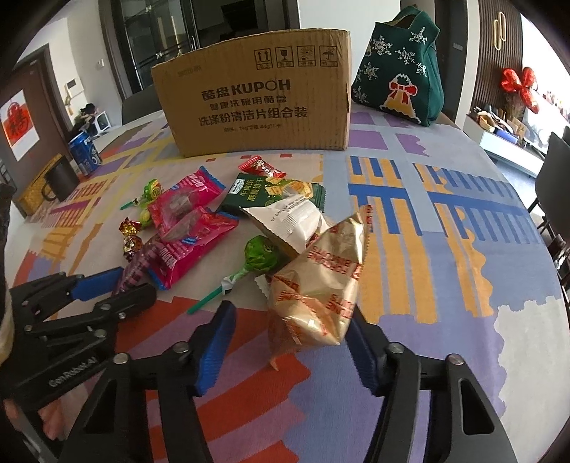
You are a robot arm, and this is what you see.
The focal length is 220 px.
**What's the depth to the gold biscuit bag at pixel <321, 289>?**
about 3.4 inches

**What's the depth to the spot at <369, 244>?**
about 6.3 inches

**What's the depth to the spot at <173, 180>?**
about 9.7 inches

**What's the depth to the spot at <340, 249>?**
about 3.6 inches

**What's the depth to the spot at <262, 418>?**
about 3.7 inches

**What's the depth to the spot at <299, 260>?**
about 3.9 inches

